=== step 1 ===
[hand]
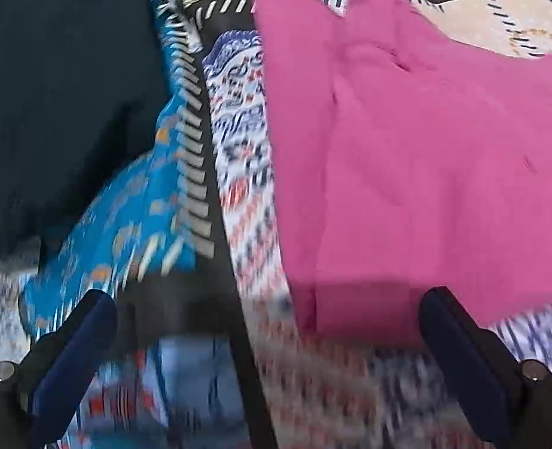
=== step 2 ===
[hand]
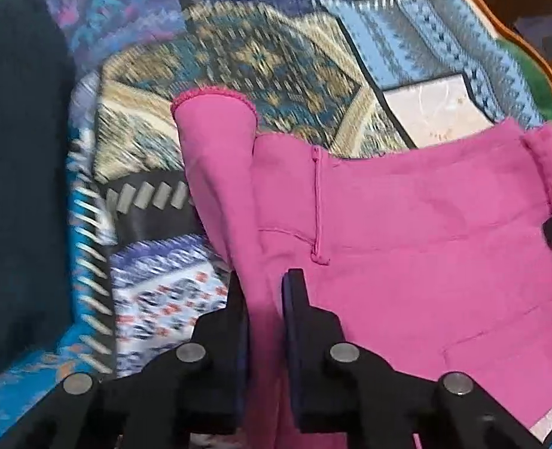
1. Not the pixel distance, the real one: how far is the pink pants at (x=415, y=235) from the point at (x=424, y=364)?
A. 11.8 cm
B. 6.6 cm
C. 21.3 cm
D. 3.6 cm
B. 6.6 cm
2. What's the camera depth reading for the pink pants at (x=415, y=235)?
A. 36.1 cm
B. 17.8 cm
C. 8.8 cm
B. 17.8 cm
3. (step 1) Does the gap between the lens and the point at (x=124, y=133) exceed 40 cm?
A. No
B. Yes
A. No
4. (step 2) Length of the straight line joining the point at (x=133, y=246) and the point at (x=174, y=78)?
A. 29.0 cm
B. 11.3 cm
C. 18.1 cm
B. 11.3 cm
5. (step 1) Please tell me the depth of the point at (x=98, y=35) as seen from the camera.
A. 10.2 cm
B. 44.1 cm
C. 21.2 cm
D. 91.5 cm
C. 21.2 cm
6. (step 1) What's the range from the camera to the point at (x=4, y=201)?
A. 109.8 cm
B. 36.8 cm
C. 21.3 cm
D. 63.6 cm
C. 21.3 cm
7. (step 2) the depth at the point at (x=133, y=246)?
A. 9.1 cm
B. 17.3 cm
B. 17.3 cm
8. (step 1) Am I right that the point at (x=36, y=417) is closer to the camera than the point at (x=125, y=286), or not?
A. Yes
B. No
A. Yes
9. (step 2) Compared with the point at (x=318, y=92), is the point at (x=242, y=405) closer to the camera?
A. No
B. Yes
B. Yes
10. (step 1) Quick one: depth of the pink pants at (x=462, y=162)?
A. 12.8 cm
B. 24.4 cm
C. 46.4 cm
A. 12.8 cm
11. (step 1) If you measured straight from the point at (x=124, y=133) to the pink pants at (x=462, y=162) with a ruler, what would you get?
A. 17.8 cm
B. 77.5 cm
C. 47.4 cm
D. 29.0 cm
A. 17.8 cm
